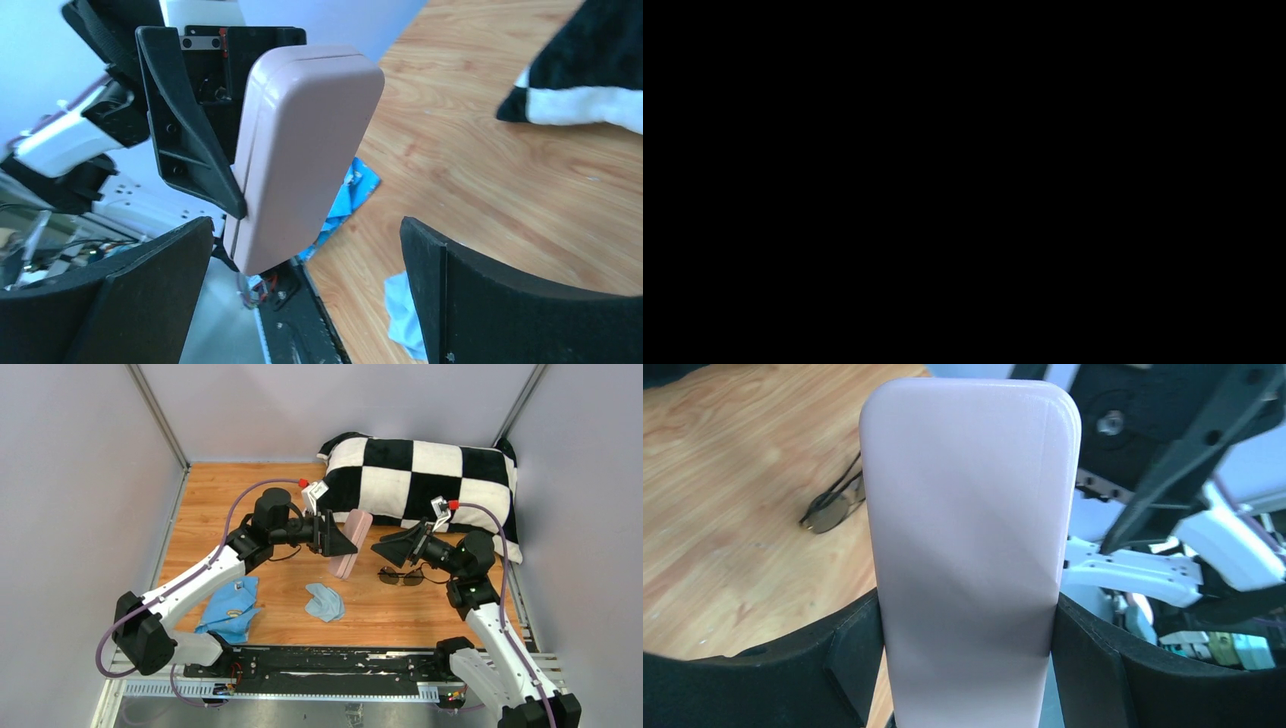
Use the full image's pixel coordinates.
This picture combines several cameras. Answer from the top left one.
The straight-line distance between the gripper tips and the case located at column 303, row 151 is 3.7 centimetres.
